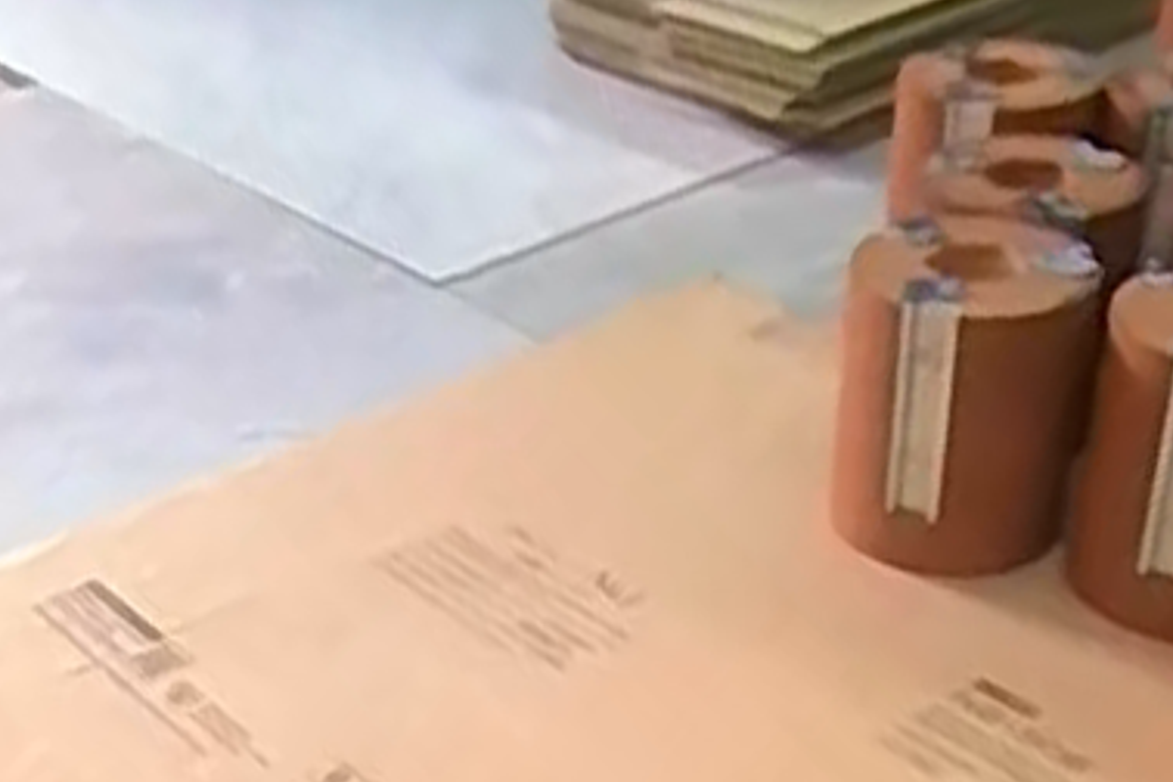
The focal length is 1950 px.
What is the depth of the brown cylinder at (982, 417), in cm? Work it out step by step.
Edge pixels: (964, 213), (964, 577)
True span ≈ 12.6 cm
Span in pixels = 577 - 213 = 364 px
Distance from the camera = focal length · true span / span in pixels = 1950 · 12.6 / 364 = 67.5 cm
